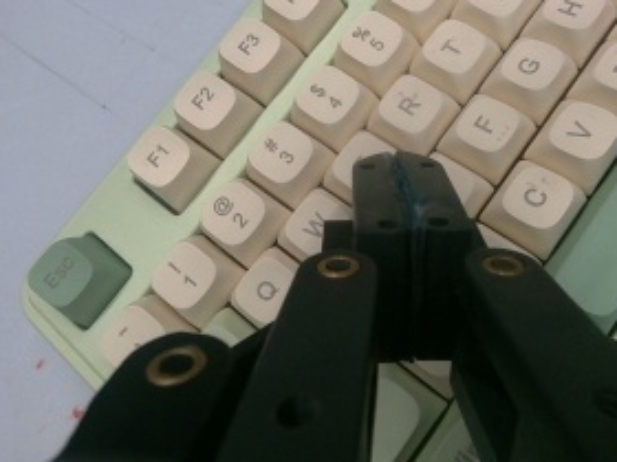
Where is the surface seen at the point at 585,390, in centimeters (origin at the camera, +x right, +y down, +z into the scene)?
(3.1, 1.8, 5.0)

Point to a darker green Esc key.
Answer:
(76, 280)

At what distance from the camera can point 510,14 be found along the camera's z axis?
132 millimetres

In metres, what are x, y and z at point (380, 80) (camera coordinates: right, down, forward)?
(0.023, -0.047, 0.147)

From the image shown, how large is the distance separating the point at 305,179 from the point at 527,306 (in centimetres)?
8.8

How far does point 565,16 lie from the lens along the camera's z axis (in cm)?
12.4

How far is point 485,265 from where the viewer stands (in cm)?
7.6

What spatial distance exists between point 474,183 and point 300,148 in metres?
0.052

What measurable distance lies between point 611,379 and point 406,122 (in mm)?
99

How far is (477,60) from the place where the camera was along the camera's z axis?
0.440ft

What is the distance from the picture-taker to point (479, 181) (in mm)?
125

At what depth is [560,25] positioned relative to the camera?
12.4 cm

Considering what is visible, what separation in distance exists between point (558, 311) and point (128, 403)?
5.6cm

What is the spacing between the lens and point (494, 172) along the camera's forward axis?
0.124 m

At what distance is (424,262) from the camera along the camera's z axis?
8.6 centimetres
